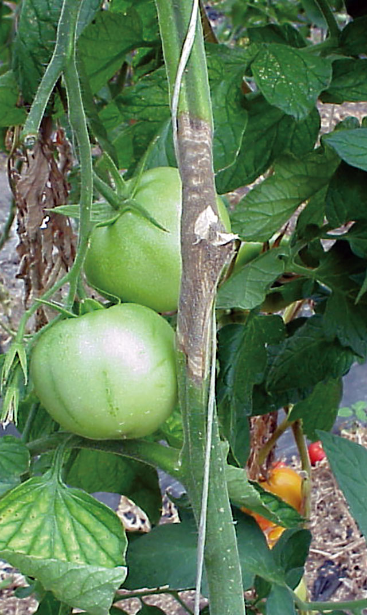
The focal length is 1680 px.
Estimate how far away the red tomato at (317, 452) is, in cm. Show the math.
Endpoints: (310, 444), (315, 465)
Physical span ≈ 3.3 cm
Apparent span = sqrt((315 - 310)^2 + (465 - 444)^2) = 22 px
Depth = focal length * physical span / apparent span = 1680 * 3.3 / 22 = 252.0 cm
